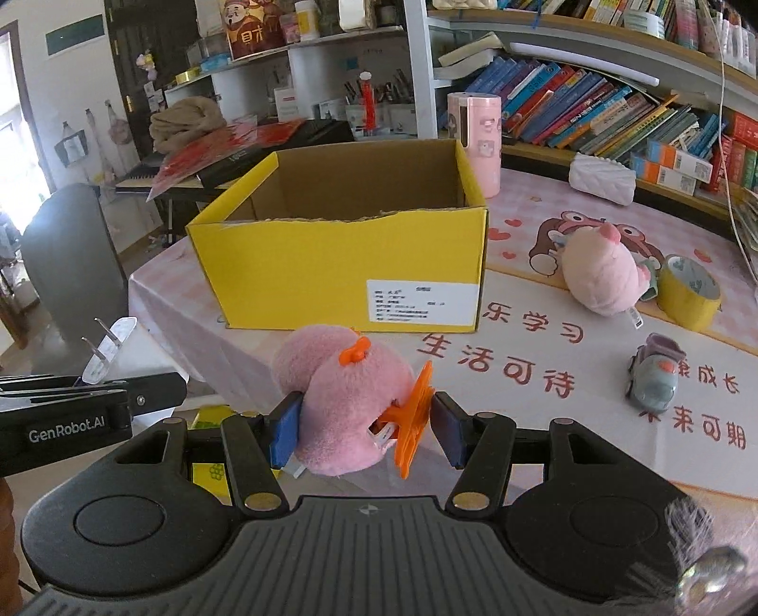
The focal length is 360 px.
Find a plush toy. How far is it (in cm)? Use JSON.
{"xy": [364, 403], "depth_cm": 12.0}
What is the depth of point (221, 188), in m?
0.687
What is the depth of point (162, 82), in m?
1.437
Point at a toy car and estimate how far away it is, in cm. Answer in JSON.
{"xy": [654, 368], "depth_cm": 19.6}
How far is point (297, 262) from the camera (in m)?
0.271
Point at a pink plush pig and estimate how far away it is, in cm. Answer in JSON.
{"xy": [604, 276], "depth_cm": 25.3}
